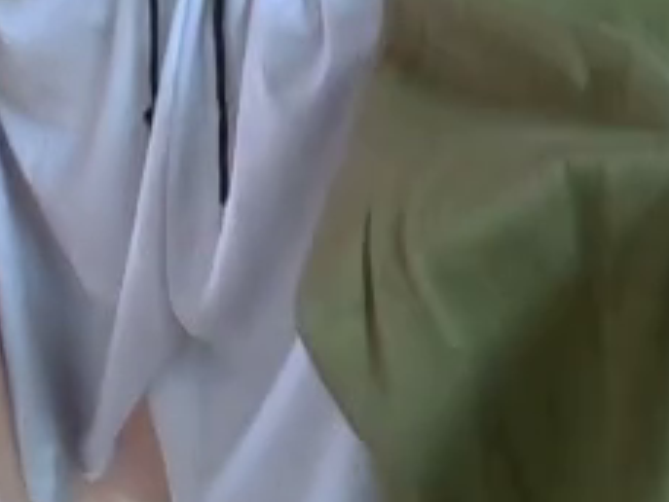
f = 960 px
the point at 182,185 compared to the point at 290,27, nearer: point at 290,27
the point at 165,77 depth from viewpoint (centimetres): 46
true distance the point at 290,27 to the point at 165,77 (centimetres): 9
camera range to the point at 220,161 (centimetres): 47
